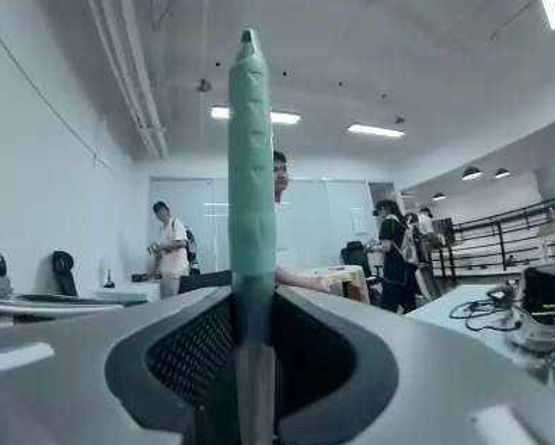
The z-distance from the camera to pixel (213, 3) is 5.0 feet.
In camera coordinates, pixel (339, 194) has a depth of 13.6 feet.
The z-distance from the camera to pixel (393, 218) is 7.1 feet.
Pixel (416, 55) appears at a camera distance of 7.9 feet.
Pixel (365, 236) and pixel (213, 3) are 14.6 feet apart.
